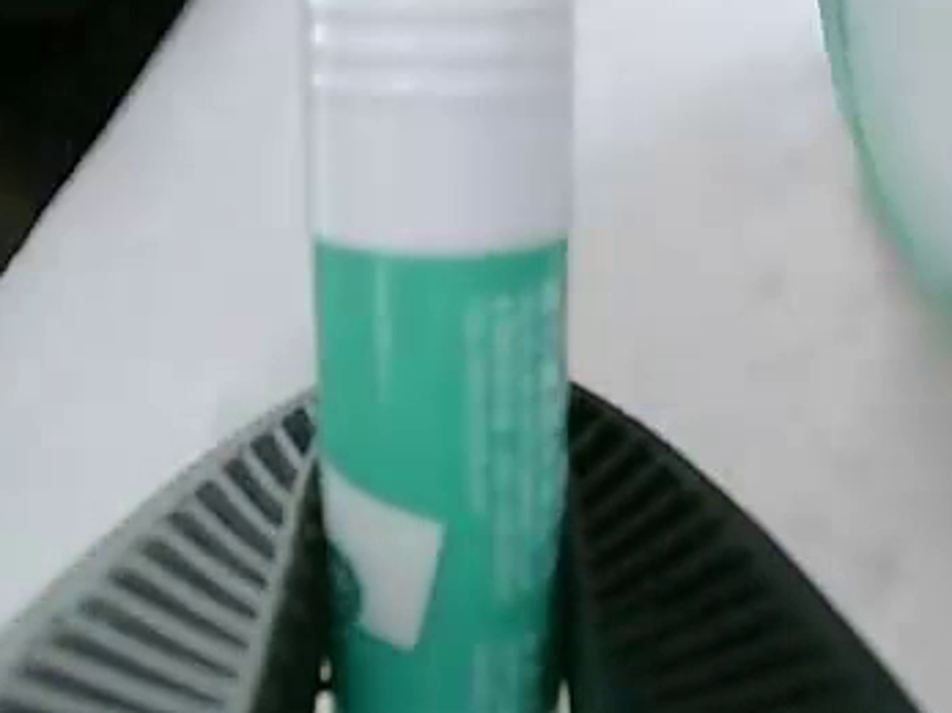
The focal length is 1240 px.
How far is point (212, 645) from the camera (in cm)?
8.9
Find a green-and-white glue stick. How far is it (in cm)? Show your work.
Location: (440, 157)
Opposite edges: (319, 392), (566, 392)
Span in pixels = 566 - 319 = 247 px
Physical span ≈ 2.1 cm
Distance = focal length * physical span / span in pixels = 1240 * 2.1 / 247 = 10.5 cm
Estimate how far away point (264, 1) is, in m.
0.474
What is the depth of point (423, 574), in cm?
10.1
